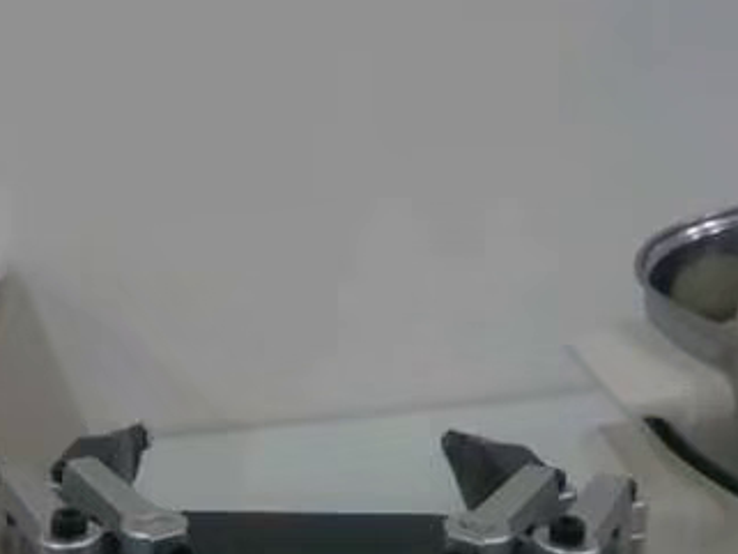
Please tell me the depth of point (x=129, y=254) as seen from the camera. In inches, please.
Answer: 27.5 inches
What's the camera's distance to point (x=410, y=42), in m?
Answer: 0.672 meters
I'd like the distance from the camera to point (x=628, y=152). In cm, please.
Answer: 71.4 centimeters
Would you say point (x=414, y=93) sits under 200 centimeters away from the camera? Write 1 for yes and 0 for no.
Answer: 1
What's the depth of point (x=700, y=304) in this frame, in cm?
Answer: 48.6 centimeters
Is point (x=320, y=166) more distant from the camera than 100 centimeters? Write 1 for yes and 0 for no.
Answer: 0
